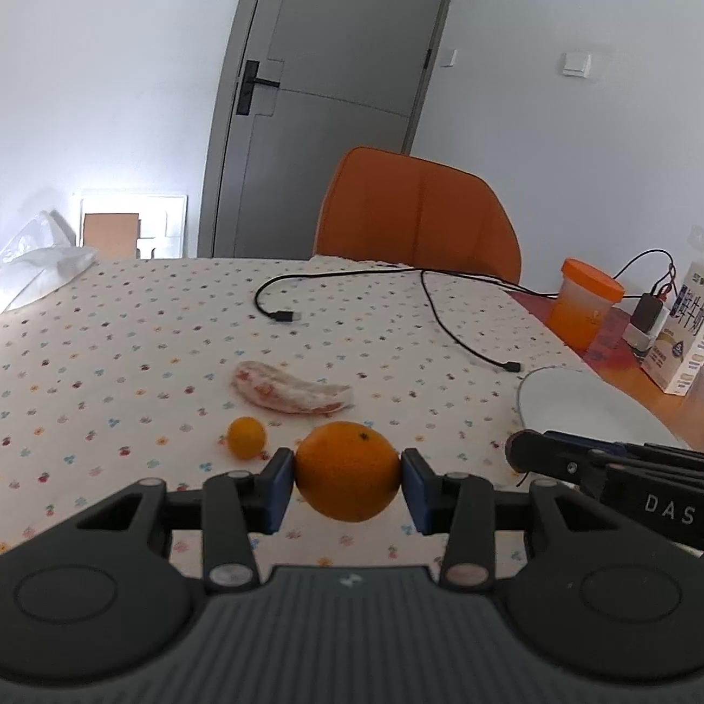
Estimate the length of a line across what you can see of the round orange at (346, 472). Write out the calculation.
True span ≈ 3.3 cm
Edge pixels: (343, 521), (351, 422)
Span in pixels = √((351 − 343)² + (521 − 422)²) = 99 px
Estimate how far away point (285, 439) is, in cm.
25.1
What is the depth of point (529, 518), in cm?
8.3
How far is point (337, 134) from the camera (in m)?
1.468
